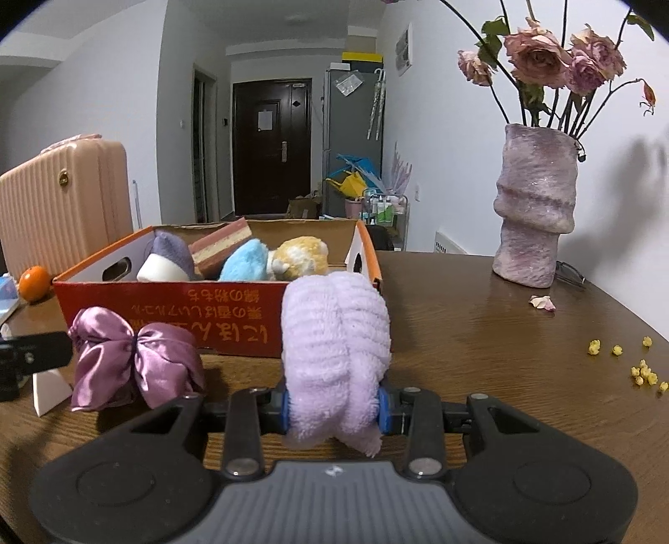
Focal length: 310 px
If you widened the canvas to add room next to the lilac fleece roll on the side away from the vase, which edge would you extend, right or left? left
Measuring horizontal pixel position from the image's left edge, is the lilac fleece roll farther from that edge than the vase? no
Suppose the vase and the lilac fleece roll were aligned directly in front of the lens, one behind the other. Which would hide the other, the vase or the lilac fleece roll? the lilac fleece roll
Were both items moved onto the same ray from the camera without changing their distances, which would be the occluded one, the lilac fleece roll or the vase? the vase
